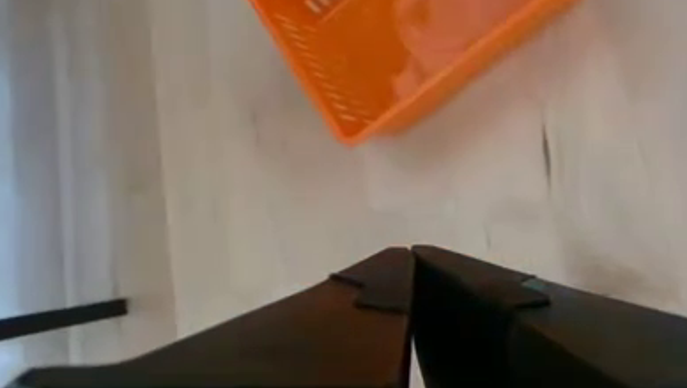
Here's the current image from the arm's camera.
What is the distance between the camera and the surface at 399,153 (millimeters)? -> Estimated at 348 mm.
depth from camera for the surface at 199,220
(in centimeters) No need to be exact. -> That's 39 cm.
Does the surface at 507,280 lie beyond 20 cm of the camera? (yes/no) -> No
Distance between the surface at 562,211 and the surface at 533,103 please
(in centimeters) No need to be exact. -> Close to 6 cm.
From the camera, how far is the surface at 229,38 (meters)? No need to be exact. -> It's 0.41 m away.
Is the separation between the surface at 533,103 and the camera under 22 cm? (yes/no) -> No
